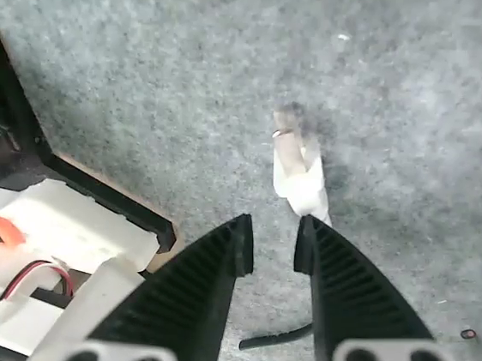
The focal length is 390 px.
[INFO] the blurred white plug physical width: 1.8 centimeters
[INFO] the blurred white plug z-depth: 12.8 centimeters
